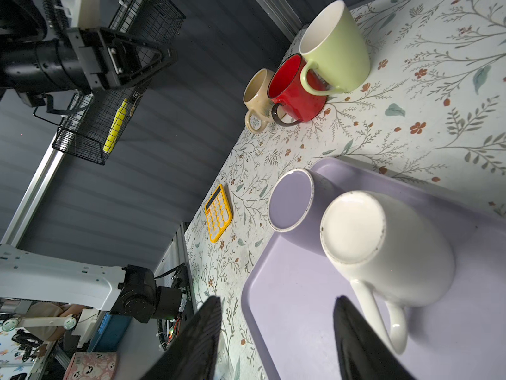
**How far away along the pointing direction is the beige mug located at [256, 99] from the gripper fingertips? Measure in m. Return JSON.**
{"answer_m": 0.427}

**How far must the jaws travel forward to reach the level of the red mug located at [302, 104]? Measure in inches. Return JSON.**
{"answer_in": 13.8}

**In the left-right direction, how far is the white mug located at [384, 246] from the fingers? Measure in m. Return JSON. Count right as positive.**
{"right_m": 0.069}

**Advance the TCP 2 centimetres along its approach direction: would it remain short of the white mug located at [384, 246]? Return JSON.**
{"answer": true}

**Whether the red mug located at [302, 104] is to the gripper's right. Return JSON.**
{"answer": true}

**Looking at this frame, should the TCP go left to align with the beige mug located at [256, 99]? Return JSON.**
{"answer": true}

